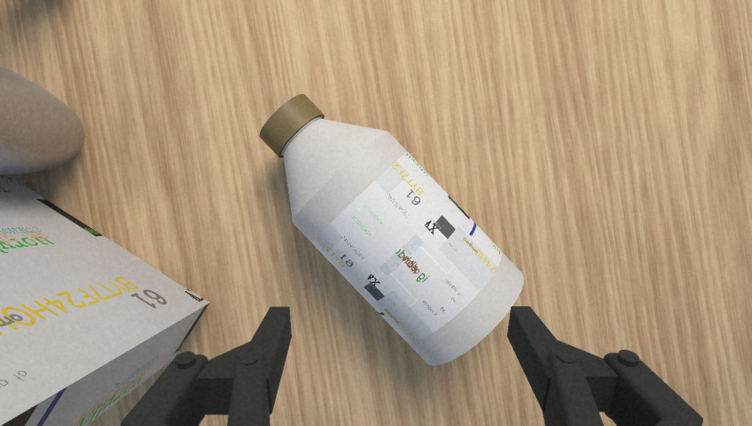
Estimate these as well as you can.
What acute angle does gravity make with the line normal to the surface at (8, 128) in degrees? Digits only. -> 89
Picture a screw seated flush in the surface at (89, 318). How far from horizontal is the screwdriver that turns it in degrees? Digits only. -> 0
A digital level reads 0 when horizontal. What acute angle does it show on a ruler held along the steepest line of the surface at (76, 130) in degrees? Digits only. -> 76
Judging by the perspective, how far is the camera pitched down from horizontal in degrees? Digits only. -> 89
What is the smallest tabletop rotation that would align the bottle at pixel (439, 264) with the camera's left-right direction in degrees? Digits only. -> 46
